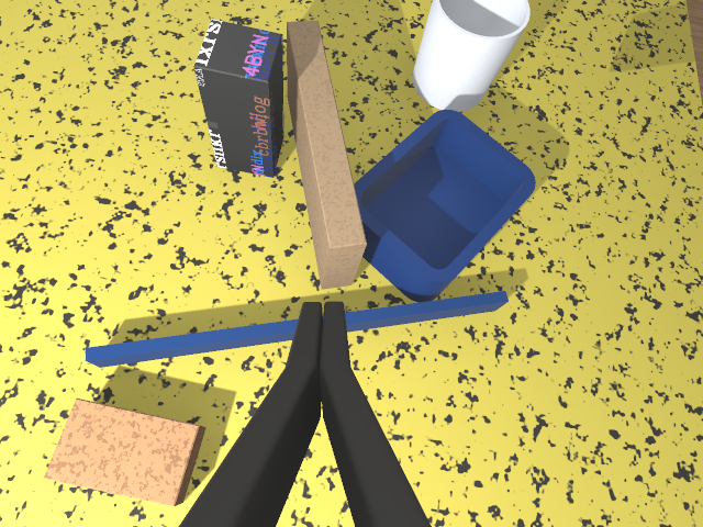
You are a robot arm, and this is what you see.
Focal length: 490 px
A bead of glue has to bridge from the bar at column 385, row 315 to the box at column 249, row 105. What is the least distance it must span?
Roughly 12.3 cm.
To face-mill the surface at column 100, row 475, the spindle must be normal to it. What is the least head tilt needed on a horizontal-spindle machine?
Roughly 90 deg.
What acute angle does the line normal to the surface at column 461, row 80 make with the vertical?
Roughly 88 deg.
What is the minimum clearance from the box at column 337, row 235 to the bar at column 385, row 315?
Roughly 2.6 cm.
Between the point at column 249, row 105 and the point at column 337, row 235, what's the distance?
Roughly 10.3 cm.
